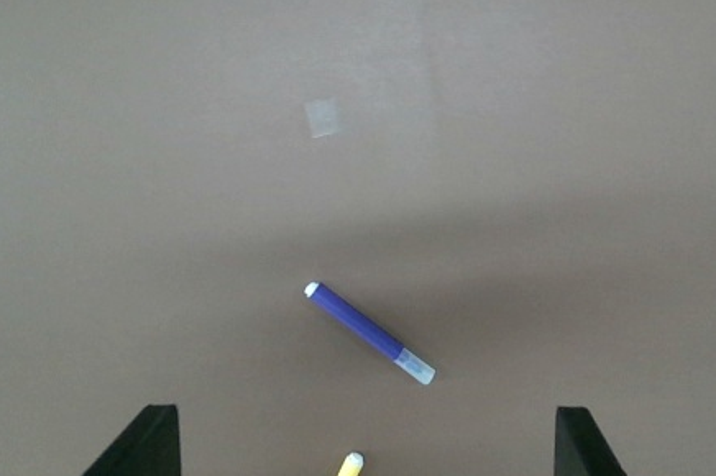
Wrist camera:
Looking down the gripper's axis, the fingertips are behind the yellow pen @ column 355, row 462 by 37.2 centimetres.
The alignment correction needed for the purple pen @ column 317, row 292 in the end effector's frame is 6.8 centimetres left and 6.5 centimetres down.
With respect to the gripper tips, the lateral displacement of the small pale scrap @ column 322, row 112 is 6.2 centimetres left.
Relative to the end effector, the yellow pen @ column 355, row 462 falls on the left.
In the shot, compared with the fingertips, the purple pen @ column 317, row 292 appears higher.
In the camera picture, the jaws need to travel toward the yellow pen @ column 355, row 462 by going down.
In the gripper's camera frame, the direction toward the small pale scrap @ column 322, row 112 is up.
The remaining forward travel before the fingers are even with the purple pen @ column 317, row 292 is 37.1 centimetres.
